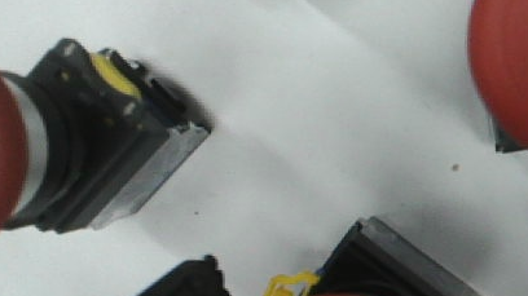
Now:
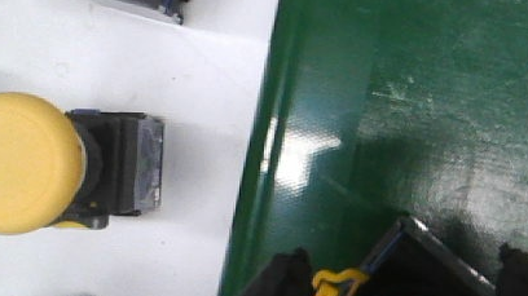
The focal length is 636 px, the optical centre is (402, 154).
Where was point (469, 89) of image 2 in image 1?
out of view
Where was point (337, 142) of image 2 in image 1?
out of view
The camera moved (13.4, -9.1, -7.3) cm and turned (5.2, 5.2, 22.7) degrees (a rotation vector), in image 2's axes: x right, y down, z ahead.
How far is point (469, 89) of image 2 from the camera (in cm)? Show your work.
Same point in image 1: out of view, so can't triangulate
Depth by eye ≈ 18.0 cm
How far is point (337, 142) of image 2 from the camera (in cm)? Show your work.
Same point in image 1: out of view, so can't triangulate
Depth by eye ≈ 17.9 cm
